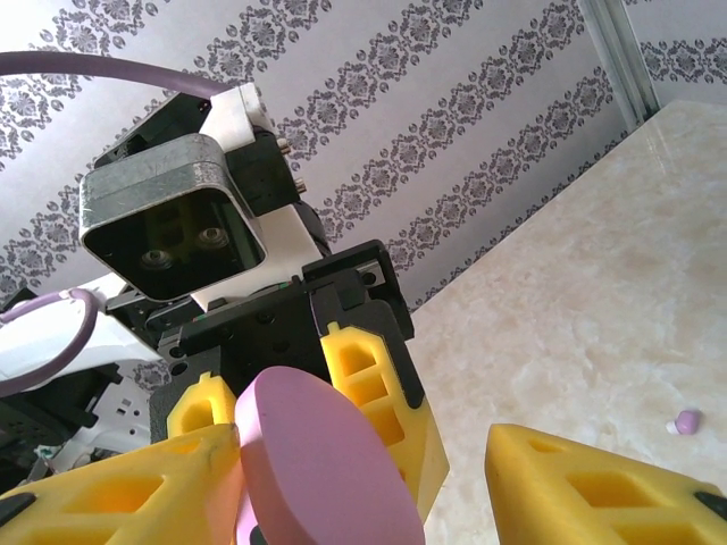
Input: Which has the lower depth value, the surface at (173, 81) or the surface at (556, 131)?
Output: It looks like the surface at (173, 81) is nearer.
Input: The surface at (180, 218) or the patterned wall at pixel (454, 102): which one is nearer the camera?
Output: The surface at (180, 218) is in front.
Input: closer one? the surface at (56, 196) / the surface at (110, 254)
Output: That would be the surface at (110, 254).
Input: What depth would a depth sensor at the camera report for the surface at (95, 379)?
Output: Maybe 428 mm.
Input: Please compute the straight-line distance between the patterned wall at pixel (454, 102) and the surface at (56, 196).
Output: Just about 613 mm.
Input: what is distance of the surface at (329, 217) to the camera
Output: Its depth is about 745 mm.
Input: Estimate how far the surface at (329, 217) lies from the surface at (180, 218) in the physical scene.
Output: ~628 mm
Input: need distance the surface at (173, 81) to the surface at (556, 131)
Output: It's about 743 mm.
